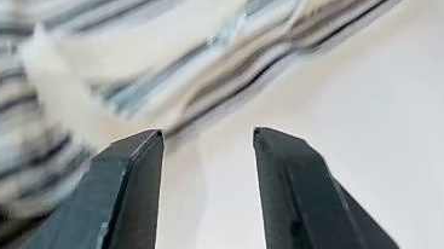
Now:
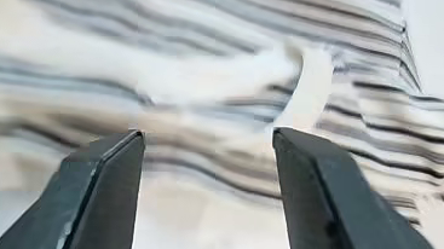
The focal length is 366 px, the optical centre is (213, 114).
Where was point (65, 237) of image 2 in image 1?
on the gripper
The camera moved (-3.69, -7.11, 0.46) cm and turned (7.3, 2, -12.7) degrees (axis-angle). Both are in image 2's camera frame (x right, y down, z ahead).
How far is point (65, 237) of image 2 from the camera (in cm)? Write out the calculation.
In image 1: it moves with the camera, so can't triangulate
Depth ≈ 5.9 cm
